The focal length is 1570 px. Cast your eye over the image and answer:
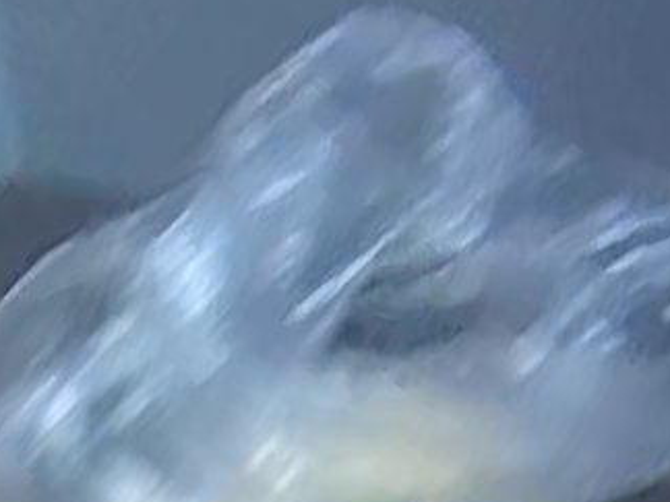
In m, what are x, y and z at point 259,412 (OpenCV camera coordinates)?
(-0.025, 0.054, 0.525)

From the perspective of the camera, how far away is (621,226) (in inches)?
27.70

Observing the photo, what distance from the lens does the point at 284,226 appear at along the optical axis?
1.697 ft

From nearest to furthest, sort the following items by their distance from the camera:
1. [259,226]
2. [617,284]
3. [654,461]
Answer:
[259,226]
[654,461]
[617,284]

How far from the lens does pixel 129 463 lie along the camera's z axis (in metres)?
0.544

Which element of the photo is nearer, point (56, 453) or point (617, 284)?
point (56, 453)

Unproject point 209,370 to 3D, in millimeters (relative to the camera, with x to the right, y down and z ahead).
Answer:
(-41, 40, 524)

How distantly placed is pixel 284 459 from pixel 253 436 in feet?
0.044

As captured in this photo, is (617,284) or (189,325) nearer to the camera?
(189,325)

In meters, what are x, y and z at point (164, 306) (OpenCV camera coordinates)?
(-0.059, 0.019, 0.552)

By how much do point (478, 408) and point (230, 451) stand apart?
0.368 ft

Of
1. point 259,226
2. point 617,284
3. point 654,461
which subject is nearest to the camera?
point 259,226

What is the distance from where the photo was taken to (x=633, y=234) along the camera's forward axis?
0.703 meters

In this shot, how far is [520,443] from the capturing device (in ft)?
1.901

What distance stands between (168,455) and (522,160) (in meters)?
0.228

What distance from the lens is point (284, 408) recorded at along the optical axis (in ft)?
1.737

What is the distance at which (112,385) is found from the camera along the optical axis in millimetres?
552

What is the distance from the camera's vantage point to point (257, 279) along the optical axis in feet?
1.718

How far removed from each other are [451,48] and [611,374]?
0.499 ft

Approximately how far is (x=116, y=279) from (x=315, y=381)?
0.093 m

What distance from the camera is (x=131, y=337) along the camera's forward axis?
559 millimetres

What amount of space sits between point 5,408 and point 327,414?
0.409 ft

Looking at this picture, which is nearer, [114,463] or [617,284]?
[114,463]
